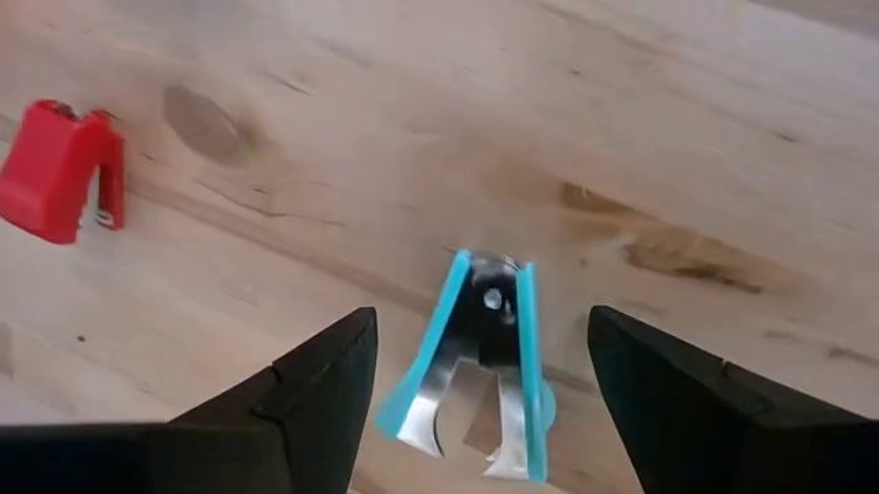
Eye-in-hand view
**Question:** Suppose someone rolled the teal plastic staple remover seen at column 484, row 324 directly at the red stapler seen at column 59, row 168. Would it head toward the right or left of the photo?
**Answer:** Left.

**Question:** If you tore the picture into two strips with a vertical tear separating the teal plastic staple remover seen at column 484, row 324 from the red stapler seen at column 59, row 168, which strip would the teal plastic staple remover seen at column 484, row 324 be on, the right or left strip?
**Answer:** Right.

